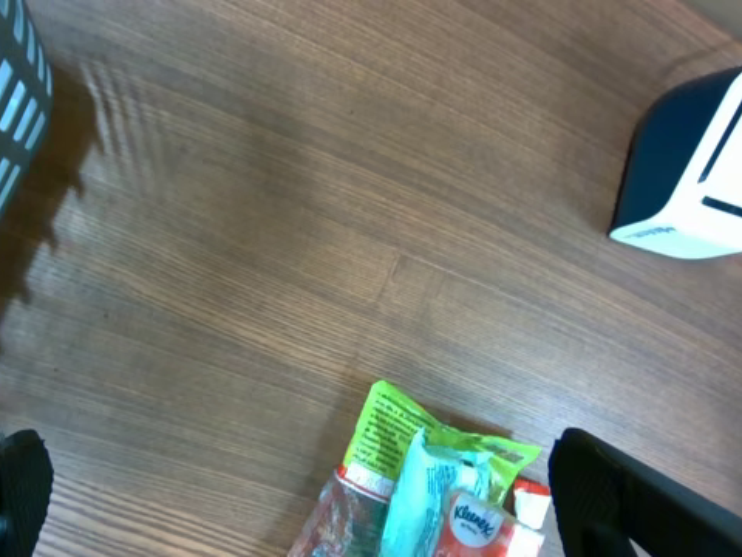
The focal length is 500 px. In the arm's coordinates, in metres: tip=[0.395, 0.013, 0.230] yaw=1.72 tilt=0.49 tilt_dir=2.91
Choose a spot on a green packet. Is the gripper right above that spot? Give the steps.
Green packet: pixel (391, 420)
Where the gripper would land: (229, 327)
Error right in the picture ≈ 0.107 m
Error up in the picture ≈ -0.062 m
Picture right, in the arm's axes = (cos(yaw), sin(yaw)) = (cos(1.72), sin(1.72)) = (-0.149, 0.989)
Picture up, in the arm's axes = (-sin(yaw), cos(yaw)) = (-0.989, -0.149)
Move = error right × picture right + error up × picture up = 0.107 × (-0.149, 0.989) + (-0.062) × (-0.989, -0.149) = (0.045, 0.115) m
Goal = tip + move = (0.395, 0.013) + (0.045, 0.115) = (0.440, 0.128) m
Length of the move = √(0.045² + 0.115²) = 0.123 m
Lined up (within 0.02 m)? 0.123 ≥ 0.02, so no
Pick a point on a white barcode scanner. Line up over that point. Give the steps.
White barcode scanner: pixel (708, 186)
Where the gripper would land: (229, 327)
Error right in the picture ≈ 0.308 m
Error up in the picture ≈ 0.096 m
Picture right, in the arm's axes = (cos(yaw), sin(yaw)) = (cos(1.72), sin(1.72)) = (-0.149, 0.989)
Picture up, in the arm's axes = (-sin(yaw), cos(yaw)) = (-0.989, -0.149)
Move = error right × picture right + error up × picture up = 0.308 × (-0.149, 0.989) + 0.096 × (-0.989, -0.149) = (-0.141, 0.290) m
Goal = tip + move = (0.395, 0.013) + (-0.141, 0.290) = (0.254, 0.303) m
Length of the move = √((-0.141)² + 0.290²) = 0.322 m
Lined up already (within 0.02 m)? 0.322 ≥ 0.02, so no
